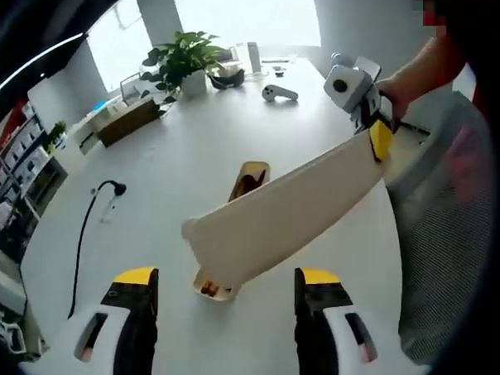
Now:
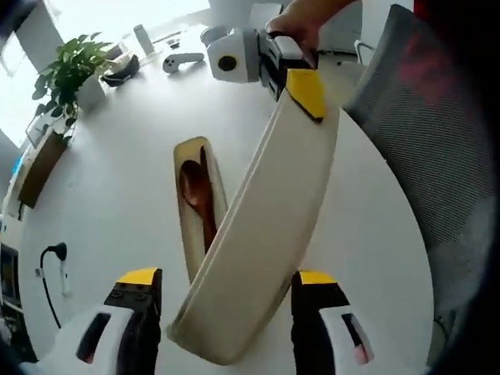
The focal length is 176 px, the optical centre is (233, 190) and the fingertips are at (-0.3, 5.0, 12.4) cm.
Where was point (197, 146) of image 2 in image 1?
[261, 168]
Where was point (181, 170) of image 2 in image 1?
[241, 180]
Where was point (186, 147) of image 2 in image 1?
[253, 166]
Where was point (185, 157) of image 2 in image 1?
[248, 172]
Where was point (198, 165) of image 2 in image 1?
[254, 182]
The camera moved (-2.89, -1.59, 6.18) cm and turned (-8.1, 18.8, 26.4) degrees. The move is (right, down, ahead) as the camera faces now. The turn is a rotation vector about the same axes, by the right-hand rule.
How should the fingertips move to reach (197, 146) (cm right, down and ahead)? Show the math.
Match in image 1: (261, 168)
Lens distortion: too large to triangulate
Depth by eye ≈ 22.2 cm
Right of the camera ≈ -4.7 cm
Down from the camera ≈ -5.6 cm
From the fingertips = (right, down, depth) − fingertips = (-4.7, -5.6, 22.2) − (-0.3, 5.0, 12.4) = (-4.4, -10.6, 9.8) cm
Is that point where the fingertips would close? no
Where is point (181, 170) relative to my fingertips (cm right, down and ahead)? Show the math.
Match in image 1: (241, 180)
Lens distortion: small
Corrected for the turn = (241, 180) rotated by (8.1, -18.8, -26.4) degrees = (172, 165)
Shift in x = 172 − 181 = -9 px, too small to triangulate
Depth by eye ≈ 21.0 cm
Right of the camera ≈ -6.4 cm
Down from the camera ≈ -2.4 cm
From the fingertips = (right, down, depth) − fingertips = (-6.4, -2.4, 21.0) − (-0.3, 5.0, 12.4) = (-6.1, -7.4, 8.6) cm
Is that point where the fingertips would close? no
